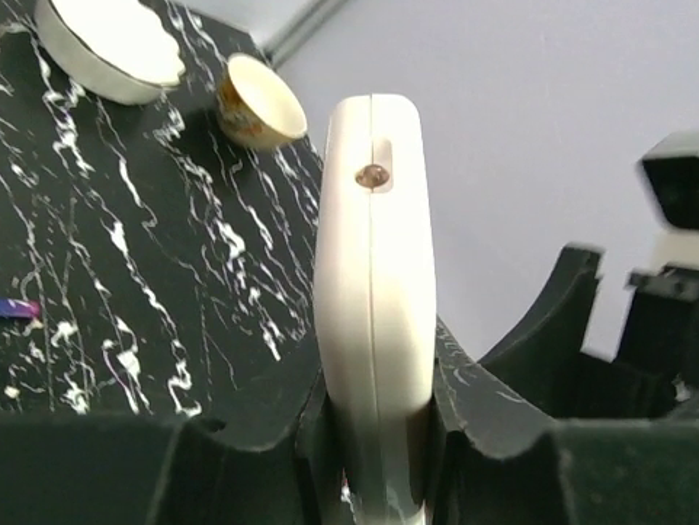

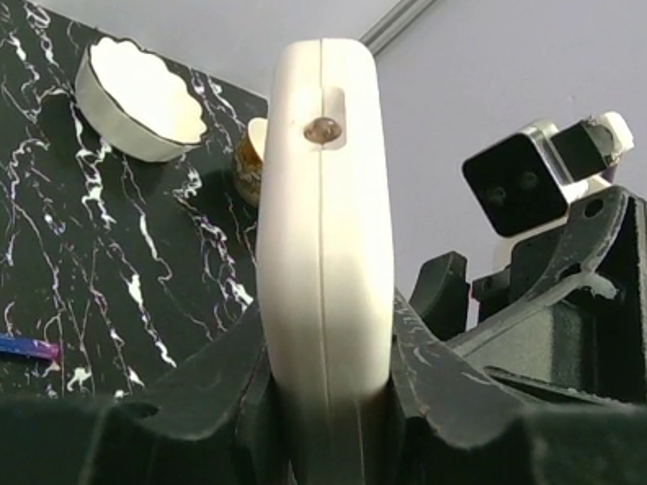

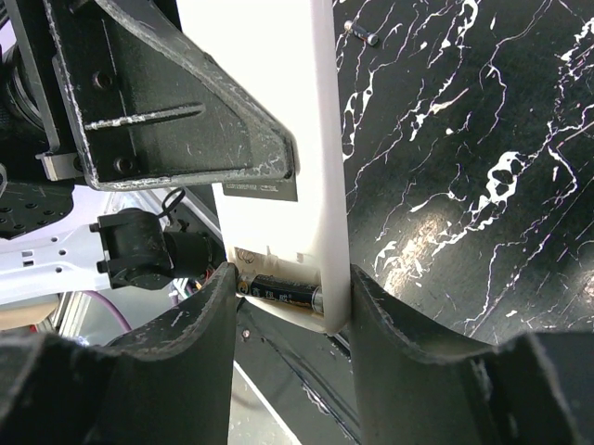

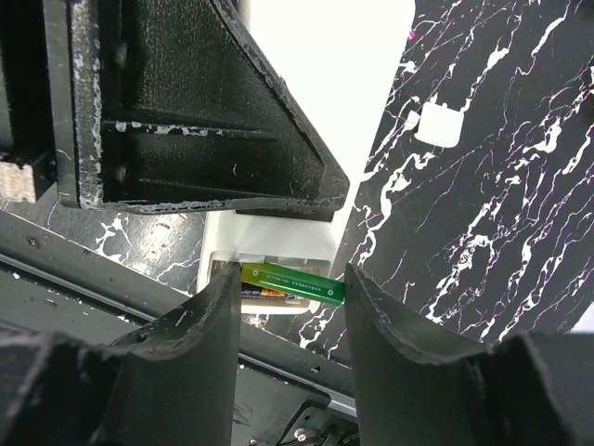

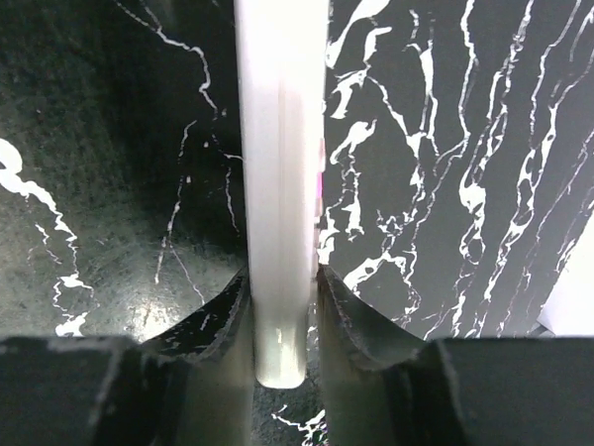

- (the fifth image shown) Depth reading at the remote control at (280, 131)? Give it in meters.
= 0.087
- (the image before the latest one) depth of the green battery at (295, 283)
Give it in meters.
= 0.146
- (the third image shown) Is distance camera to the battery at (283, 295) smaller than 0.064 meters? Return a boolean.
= false
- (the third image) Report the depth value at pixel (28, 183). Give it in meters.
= 0.213
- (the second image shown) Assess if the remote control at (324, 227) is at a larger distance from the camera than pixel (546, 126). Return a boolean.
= false
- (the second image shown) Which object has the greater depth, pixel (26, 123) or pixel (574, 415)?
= pixel (26, 123)
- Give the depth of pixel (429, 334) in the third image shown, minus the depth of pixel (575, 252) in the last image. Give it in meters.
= -0.298
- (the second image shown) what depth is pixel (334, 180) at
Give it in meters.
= 0.081
